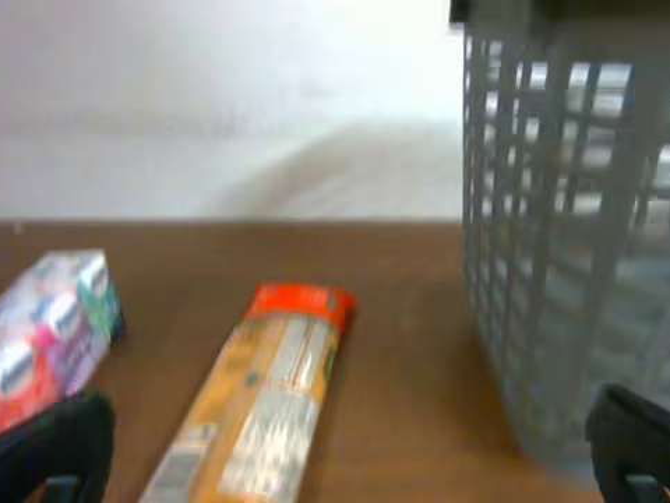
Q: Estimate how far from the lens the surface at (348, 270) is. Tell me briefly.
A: 0.515 m or so.
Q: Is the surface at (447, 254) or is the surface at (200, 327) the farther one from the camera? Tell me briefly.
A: Looks like the surface at (447, 254).
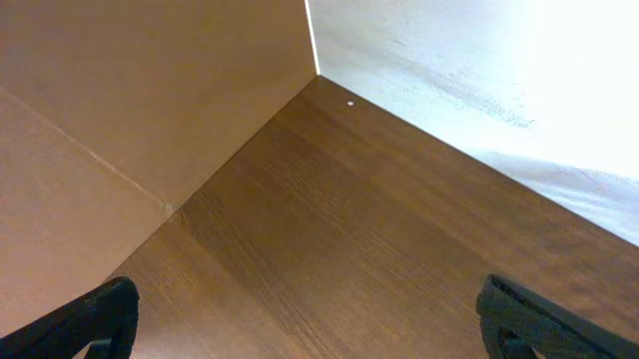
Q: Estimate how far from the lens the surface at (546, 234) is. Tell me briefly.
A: 0.505 m or so.
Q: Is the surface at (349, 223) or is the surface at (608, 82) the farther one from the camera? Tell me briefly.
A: Looks like the surface at (349, 223).
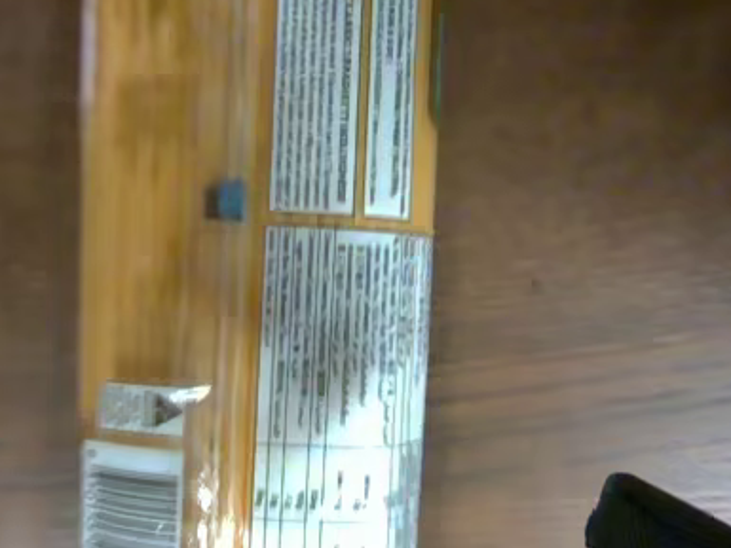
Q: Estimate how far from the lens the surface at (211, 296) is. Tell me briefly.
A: 0.133 m or so.
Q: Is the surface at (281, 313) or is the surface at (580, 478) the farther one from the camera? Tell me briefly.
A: Looks like the surface at (580, 478).
